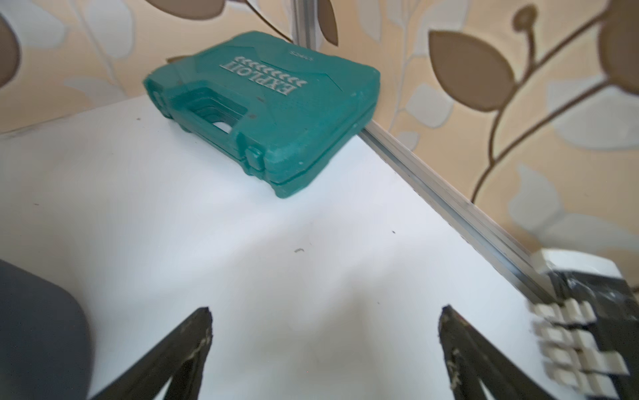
[INFO] fingertips to the teal case at (274, 100) along approach axis: 18.3 centimetres.
[INFO] wrist frame vert delta from the gripper's centerline to the teal case at (274, 100): Up by 6.7 centimetres.
[INFO] the teal case at (274, 100) left/right of gripper: Left.
